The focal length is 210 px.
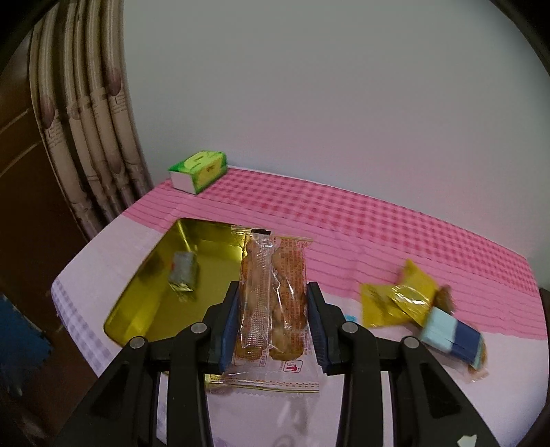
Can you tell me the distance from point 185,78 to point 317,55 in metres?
0.387

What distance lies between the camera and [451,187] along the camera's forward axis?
0.353 metres

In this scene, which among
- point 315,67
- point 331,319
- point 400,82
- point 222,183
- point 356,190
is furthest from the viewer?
point 222,183

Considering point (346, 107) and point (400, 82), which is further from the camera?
point (346, 107)

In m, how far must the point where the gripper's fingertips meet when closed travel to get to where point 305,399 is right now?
0.163

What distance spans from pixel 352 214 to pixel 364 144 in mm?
160

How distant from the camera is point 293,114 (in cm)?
42.9

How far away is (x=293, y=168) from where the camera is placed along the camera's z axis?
1.715 feet

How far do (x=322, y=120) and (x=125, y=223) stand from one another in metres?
0.516

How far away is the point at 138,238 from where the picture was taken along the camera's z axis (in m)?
0.379

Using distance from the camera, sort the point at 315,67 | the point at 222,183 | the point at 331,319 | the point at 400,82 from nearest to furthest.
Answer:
the point at 331,319 → the point at 400,82 → the point at 315,67 → the point at 222,183

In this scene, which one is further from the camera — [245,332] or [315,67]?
[315,67]

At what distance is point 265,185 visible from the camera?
511 mm

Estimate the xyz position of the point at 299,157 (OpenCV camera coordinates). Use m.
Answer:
(0.061, -0.187, 0.497)

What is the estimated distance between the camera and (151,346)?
2.56 inches

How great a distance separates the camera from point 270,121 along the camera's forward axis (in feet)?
1.517

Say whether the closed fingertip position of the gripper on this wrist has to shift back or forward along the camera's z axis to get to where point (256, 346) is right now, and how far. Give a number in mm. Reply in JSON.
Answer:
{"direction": "back", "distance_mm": 38}

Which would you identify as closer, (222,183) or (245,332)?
(245,332)

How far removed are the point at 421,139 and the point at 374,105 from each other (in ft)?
0.404

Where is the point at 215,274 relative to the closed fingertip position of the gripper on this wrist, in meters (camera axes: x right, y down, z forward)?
(-0.093, 0.027, 0.187)

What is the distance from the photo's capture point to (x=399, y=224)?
397mm

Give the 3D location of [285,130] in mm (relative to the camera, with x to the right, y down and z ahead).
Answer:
(26, -246, 464)

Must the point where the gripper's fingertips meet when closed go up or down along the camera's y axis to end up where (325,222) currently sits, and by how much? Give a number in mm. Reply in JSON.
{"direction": "up", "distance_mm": 58}

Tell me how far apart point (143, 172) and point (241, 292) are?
0.978 metres

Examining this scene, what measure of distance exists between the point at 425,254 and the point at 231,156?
1.814ft

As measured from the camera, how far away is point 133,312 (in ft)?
0.800

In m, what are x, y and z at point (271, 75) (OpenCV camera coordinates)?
(-0.007, -0.358, 0.381)
